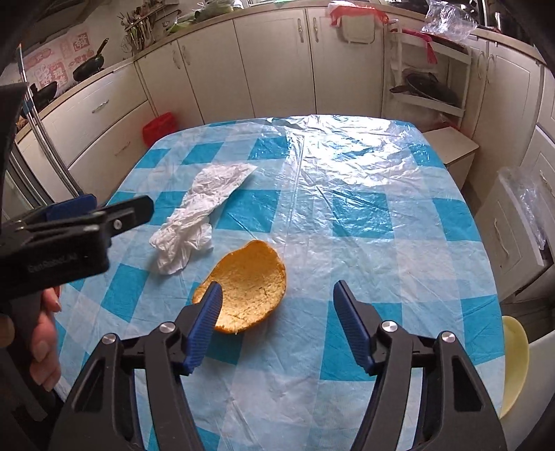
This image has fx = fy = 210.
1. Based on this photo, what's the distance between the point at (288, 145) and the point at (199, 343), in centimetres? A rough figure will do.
26
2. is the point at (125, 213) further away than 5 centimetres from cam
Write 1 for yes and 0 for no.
1
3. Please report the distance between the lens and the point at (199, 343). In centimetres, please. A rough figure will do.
8
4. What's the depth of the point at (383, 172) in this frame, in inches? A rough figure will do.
8
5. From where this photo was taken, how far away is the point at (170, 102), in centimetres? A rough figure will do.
111
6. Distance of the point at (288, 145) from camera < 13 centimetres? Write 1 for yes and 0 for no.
0
